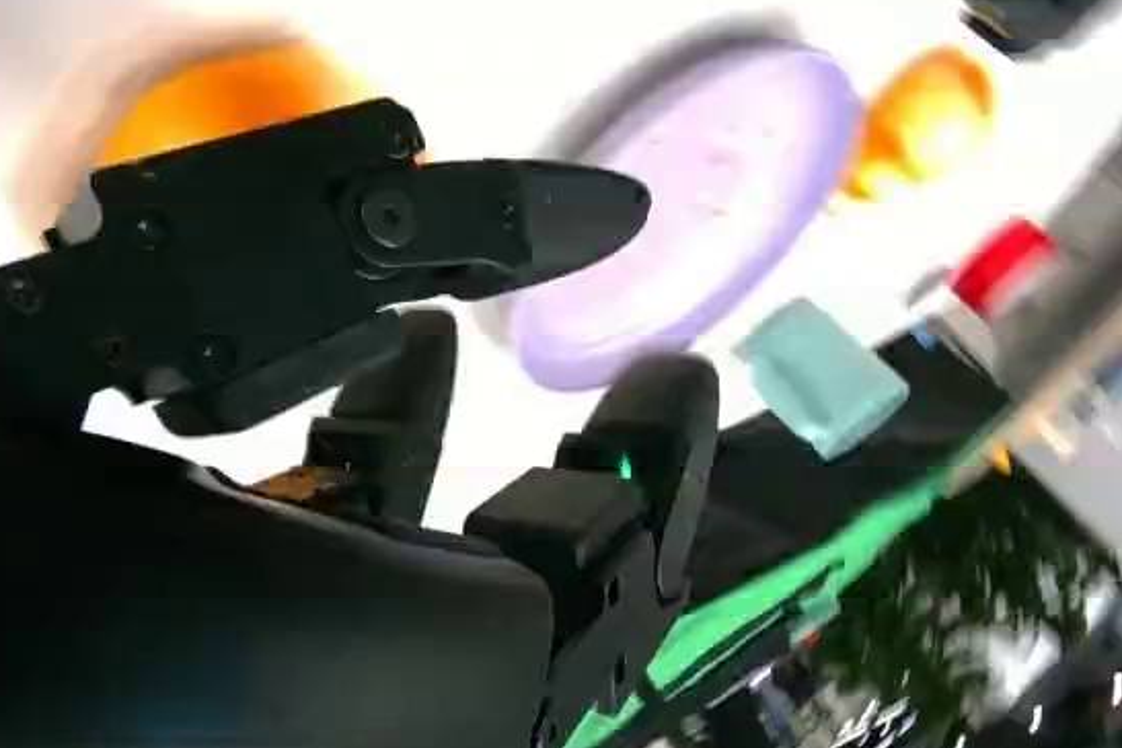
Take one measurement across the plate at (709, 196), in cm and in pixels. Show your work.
True span ≈ 19.1 cm
Edge pixels: (522, 367), (831, 57)
Apparent span = sqrt((831 - 522)^2 + (367 - 57)^2) = 438 px
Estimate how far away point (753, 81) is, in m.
0.337
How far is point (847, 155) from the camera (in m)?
0.399
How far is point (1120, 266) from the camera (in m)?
2.137
